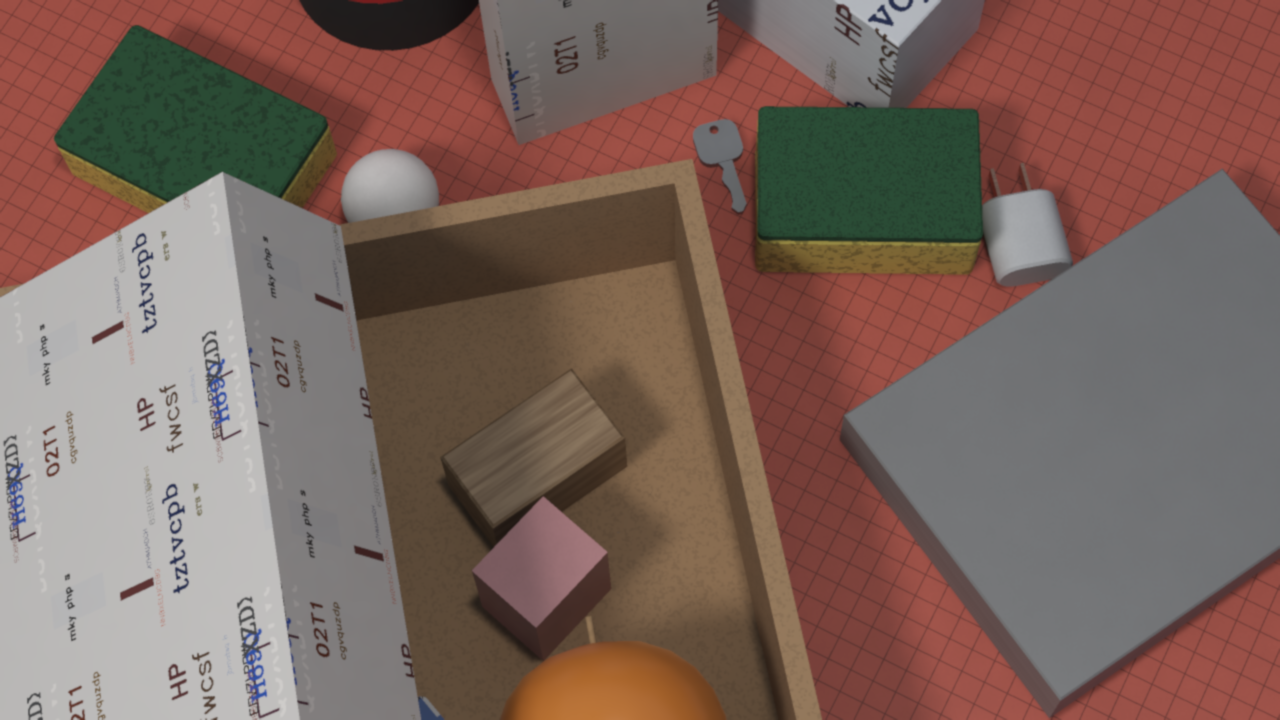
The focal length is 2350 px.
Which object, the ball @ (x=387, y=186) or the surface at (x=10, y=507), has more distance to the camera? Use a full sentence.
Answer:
Of the ball @ (x=387, y=186) and the surface at (x=10, y=507), the one sitting further away is the ball @ (x=387, y=186).
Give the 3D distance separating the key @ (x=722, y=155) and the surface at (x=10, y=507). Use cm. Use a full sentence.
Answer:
The segment joining the key @ (x=722, y=155) and the surface at (x=10, y=507) has a length of 33.7 cm.
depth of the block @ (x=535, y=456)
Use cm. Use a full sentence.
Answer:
In camera coordinates, the block @ (x=535, y=456) has a depth of 89.8 cm.
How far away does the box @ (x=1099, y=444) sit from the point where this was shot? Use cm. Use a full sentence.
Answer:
The box @ (x=1099, y=444) has a depth from the camera of 90.5 cm.
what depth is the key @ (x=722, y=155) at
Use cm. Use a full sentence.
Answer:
Seen from the camera, the key @ (x=722, y=155) lies at a depth of 98.4 cm.
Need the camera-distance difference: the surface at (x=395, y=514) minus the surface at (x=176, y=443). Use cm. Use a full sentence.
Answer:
Relative to the camera, the surface at (x=395, y=514) is deeper than the surface at (x=176, y=443) by 16.2 cm.
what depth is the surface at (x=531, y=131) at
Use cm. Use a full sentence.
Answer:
Seen from the camera, the surface at (x=531, y=131) lies at a depth of 98.4 cm.
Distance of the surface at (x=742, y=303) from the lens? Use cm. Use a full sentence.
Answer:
The camera's distance to the surface at (x=742, y=303) comes out to 96.3 cm.
